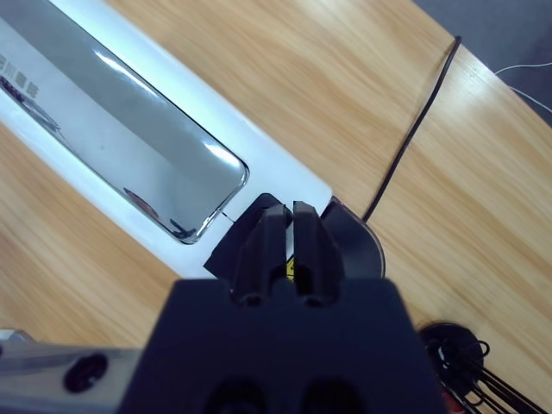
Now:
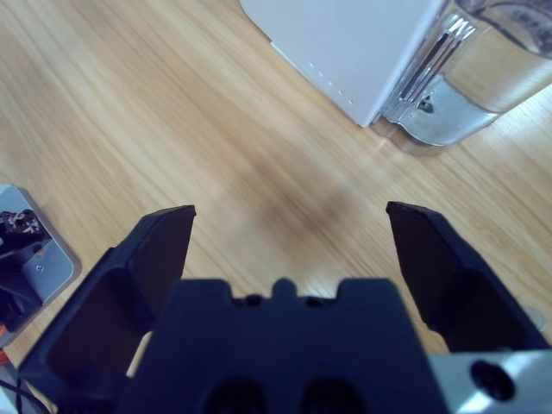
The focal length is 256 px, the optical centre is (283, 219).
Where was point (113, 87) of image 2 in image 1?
[68, 250]
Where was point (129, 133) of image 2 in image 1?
[87, 285]
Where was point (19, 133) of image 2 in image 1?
[7, 289]
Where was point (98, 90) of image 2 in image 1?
[57, 254]
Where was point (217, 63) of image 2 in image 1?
hidden
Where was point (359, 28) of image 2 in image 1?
hidden
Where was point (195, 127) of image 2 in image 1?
[134, 275]
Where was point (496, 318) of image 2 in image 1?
on the gripper
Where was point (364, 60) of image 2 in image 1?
hidden
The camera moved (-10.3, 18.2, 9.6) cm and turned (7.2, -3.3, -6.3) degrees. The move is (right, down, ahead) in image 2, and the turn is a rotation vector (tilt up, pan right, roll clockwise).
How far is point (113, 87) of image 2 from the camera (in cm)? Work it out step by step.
In image 1: (68, 250)
Lens distortion: small
Without the rotation = (68, 250) rotated by (-7.2, 3.3, 6.3) degrees = (85, 258)
Parallax in y = 258 - 87 = 171 px
Pixels from centre = 258 - 219 = 39 px
Depth = (focal length * move down - pixels from centre * move ahead) / parallax = (256 * 18.2 - 39 * 9.6) / 171 = (4659.2 - 374.4) / 171 = 4284.8 / 171 = 25.1 cm
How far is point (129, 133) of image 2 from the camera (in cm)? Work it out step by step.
In image 1: (87, 285)
Lens distortion: small
Without the rotation = (87, 285) rotated by (-7.2, 3.3, 6.3) degrees = (95, 296)
Parallax in y = 296 - 133 = 163 px
Pixels from centre = 296 - 219 = 77 px
Depth = (focal length * move down - pixels from centre * move ahead) / parallax = (256 * 18.2 - 77 * 9.6) / 163 = (4659.2 - 739.2) / 163 = 3920 / 163 = 24.0 cm
